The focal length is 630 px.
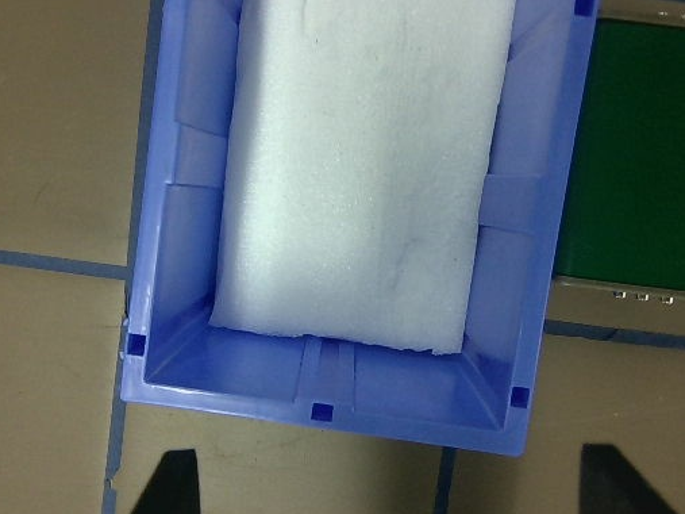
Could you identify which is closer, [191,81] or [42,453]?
[191,81]

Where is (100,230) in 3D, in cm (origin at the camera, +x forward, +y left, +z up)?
(44.0, 17.0, 1.9)

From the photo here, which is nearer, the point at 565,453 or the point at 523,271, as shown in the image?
the point at 523,271

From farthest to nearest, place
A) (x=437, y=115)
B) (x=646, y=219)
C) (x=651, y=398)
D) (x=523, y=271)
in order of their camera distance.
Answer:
(x=651, y=398), (x=437, y=115), (x=646, y=219), (x=523, y=271)

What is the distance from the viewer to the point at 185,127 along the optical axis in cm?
31.0

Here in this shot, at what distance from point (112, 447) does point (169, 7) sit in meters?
0.31

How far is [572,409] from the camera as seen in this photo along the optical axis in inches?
17.87

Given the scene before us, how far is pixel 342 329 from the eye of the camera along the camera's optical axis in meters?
0.41

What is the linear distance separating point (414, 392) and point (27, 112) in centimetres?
32.3

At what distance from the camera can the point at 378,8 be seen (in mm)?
394

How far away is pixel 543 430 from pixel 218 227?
0.27 metres

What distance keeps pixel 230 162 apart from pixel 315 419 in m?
0.18

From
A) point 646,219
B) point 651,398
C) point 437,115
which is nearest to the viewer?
point 646,219

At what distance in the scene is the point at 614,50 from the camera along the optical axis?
0.36 meters

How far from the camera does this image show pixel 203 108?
340 mm

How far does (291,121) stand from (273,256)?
0.289 ft

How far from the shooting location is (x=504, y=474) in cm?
45.9

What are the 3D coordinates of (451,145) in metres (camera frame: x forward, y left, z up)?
(0.402, -0.070, 0.072)

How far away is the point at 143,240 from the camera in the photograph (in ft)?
0.99

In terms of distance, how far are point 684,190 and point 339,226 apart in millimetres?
205

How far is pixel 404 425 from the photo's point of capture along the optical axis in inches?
12.28

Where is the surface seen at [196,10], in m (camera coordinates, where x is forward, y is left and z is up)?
(0.307, 0.073, 0.123)

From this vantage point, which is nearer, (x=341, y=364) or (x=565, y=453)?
(x=341, y=364)
